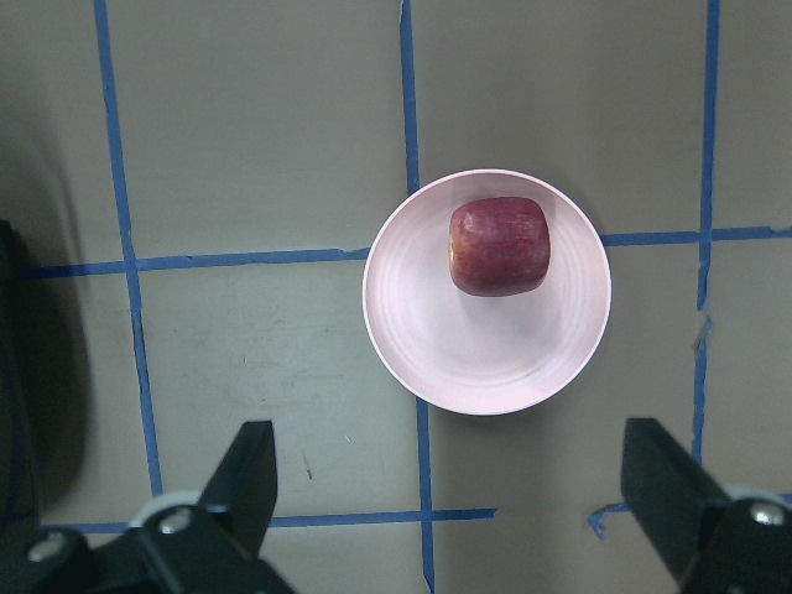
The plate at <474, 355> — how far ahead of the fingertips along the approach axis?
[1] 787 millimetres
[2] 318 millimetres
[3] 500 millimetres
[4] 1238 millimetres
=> 2
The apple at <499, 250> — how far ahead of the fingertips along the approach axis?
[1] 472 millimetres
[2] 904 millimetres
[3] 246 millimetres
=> 3
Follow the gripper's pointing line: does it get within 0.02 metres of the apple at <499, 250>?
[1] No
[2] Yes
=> 1
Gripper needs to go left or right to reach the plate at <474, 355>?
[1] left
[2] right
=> 2
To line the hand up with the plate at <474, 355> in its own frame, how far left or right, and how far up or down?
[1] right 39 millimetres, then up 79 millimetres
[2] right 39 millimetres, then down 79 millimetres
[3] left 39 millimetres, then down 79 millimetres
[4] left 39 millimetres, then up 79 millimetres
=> 2
